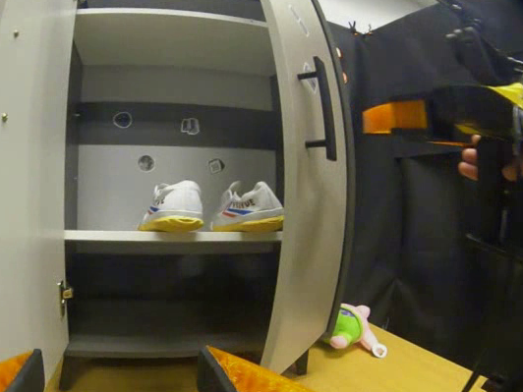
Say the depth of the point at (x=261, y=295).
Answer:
0.716 m
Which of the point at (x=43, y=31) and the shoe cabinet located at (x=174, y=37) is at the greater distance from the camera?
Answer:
the shoe cabinet located at (x=174, y=37)
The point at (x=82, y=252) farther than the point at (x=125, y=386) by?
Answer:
0.159 m
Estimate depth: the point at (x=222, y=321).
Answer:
0.539 m
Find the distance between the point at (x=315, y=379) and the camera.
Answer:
0.517 m
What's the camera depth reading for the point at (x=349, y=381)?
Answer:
0.509 m
